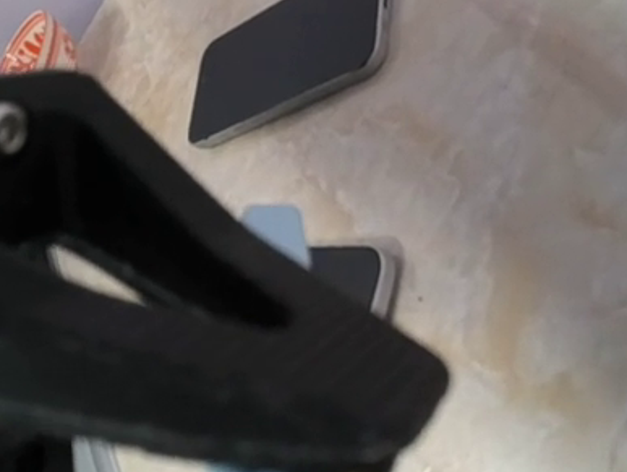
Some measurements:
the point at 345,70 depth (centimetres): 37.2
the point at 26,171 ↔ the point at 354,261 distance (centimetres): 23.1
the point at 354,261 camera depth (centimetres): 32.4
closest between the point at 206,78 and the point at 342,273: point at 342,273
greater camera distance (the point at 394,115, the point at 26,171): point at 394,115
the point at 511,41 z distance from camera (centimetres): 31.2
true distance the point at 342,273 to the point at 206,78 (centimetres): 19.3
